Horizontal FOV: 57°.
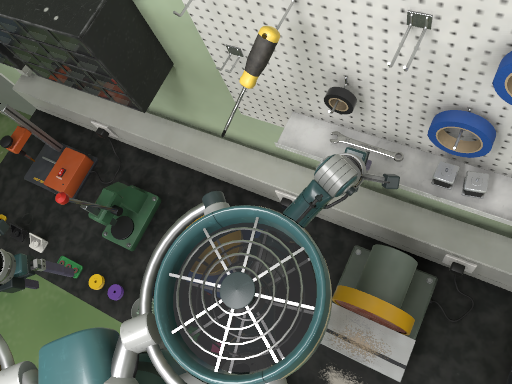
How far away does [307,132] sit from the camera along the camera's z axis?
1117 millimetres

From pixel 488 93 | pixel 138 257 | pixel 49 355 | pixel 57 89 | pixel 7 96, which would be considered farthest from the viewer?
pixel 7 96

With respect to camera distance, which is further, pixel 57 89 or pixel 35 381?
pixel 57 89

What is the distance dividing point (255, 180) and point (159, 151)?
0.45 m

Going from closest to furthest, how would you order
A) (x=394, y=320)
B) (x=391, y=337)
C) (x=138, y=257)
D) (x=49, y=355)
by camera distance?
1. (x=49, y=355)
2. (x=394, y=320)
3. (x=391, y=337)
4. (x=138, y=257)

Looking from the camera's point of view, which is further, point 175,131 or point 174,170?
point 174,170

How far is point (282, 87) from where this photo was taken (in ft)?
3.48

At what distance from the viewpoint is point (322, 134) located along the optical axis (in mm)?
1105

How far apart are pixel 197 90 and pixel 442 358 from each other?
1038mm

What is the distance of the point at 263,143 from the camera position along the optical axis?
4.949ft

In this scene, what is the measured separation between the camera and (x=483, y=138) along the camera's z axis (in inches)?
32.22

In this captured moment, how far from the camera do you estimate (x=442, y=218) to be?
1.32m

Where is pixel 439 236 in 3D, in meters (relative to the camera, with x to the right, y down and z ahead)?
(0.509, 0.123, 1.309)

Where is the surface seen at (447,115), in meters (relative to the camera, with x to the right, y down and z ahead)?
(0.337, -0.135, 0.831)

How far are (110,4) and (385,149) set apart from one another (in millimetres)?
674

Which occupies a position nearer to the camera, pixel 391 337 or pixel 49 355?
pixel 49 355

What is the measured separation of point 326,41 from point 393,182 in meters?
0.28

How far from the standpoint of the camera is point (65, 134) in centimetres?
199.6

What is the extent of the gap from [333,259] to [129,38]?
2.955 ft

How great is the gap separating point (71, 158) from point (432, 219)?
133.9cm

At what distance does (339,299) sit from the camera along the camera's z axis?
1245 mm

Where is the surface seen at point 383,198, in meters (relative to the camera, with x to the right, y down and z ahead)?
(0.375, 0.019, 1.388)

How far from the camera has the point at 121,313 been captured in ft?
5.36
